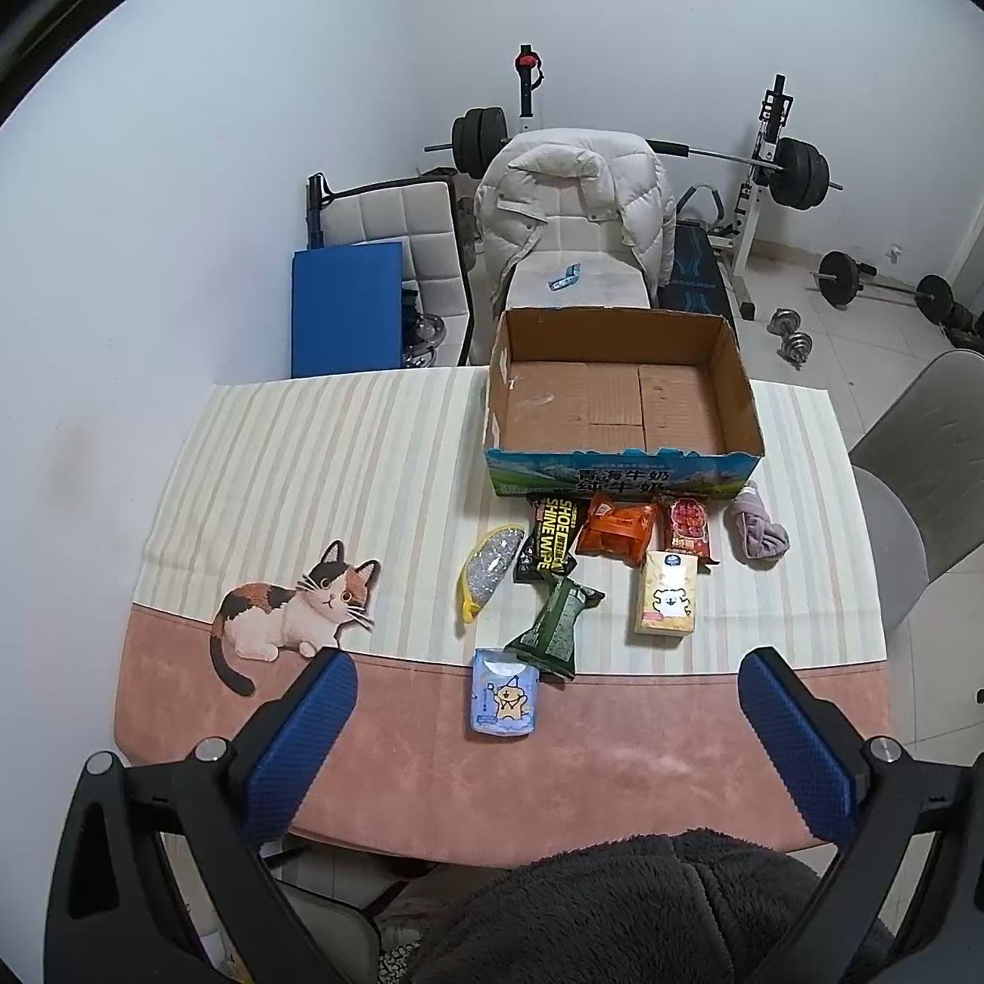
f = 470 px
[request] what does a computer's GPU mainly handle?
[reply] graphics and parallel computation
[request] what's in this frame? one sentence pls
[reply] A gripper's two blue-padded jaws face a table with a striped cloth, an open cardboard box and several small packaged items, with chairs and weights behind.
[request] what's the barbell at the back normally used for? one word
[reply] Weightlifting
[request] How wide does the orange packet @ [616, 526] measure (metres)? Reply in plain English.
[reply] About 0.082 meters, judging by the image.
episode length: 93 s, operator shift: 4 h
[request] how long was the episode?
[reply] The episode was 93 s long.
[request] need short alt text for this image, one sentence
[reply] Small packets and an open box sit on a table in a room with gym weights.
